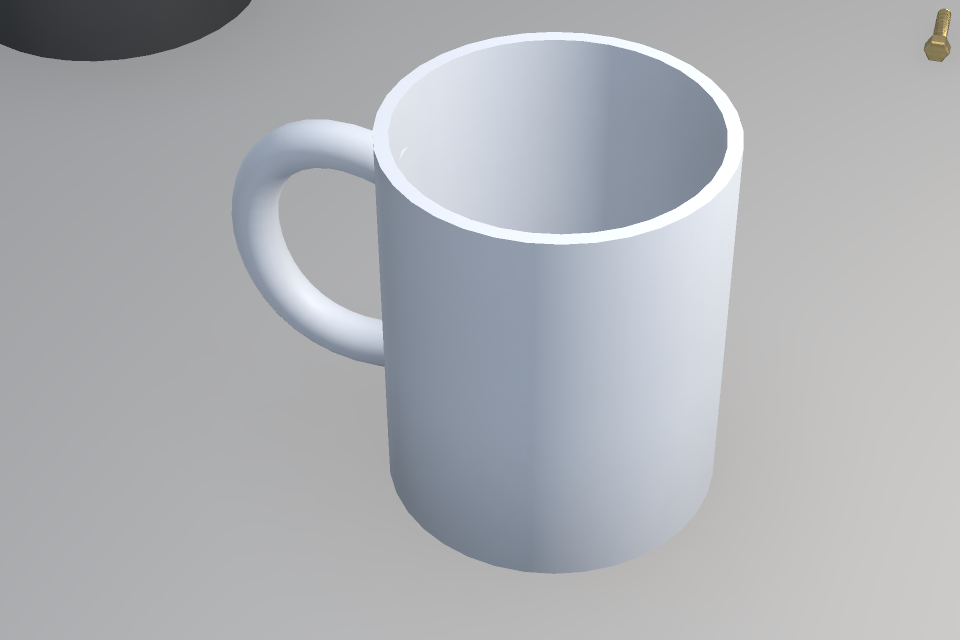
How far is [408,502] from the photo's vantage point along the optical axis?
41.8 centimetres

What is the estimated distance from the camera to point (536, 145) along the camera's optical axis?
0.420m

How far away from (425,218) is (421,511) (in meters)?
0.079

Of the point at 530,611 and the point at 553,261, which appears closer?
the point at 553,261

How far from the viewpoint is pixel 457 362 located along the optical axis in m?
0.377

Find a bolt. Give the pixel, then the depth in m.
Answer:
(939, 38), 0.550 m

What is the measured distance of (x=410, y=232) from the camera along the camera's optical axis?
0.367 metres

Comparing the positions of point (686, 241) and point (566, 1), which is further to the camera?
point (566, 1)

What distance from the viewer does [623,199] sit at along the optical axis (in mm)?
424

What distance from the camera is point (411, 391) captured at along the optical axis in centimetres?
39.4

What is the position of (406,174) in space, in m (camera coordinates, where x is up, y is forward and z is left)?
(0.029, 0.400, 0.015)

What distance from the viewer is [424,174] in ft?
1.339

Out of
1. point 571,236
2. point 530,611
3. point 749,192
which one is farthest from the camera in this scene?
point 749,192

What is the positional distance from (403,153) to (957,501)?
0.140 m

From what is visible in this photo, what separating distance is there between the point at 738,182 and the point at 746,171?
0.141 meters

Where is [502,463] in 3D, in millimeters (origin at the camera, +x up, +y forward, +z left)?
(-28, 389, -4)

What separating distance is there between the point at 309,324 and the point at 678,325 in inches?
3.64

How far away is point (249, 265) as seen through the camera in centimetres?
42.4
